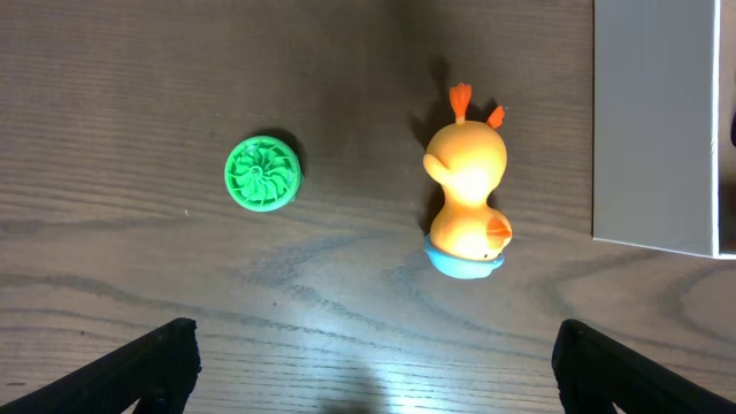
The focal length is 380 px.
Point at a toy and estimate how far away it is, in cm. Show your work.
Location: (468, 237)
Endpoints: (465, 85), (468, 277)
Span in the image = sqrt((468 - 465)^2 + (277 - 85)^2) = 192 px
Physical span ≈ 12.2 cm
Distance = focal length * physical span / span in the image = 380 * 12.2 / 192 = 24.1 cm
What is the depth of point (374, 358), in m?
0.282
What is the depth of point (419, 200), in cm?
28.1
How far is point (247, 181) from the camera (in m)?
0.255
